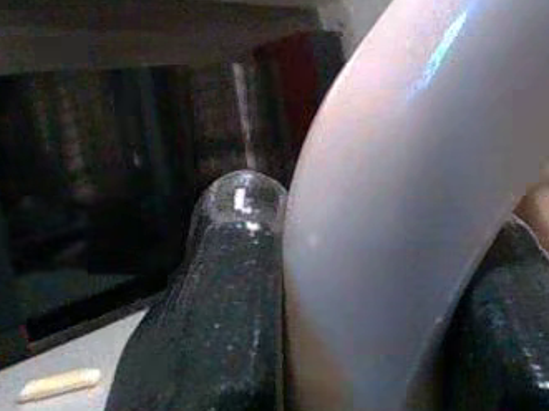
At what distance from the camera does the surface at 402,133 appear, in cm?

6.3

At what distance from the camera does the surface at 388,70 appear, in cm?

6.5

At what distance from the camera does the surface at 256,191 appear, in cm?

9.6

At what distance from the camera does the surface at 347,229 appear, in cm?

6.6

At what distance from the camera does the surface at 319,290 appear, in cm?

6.8

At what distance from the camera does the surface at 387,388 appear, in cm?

7.0

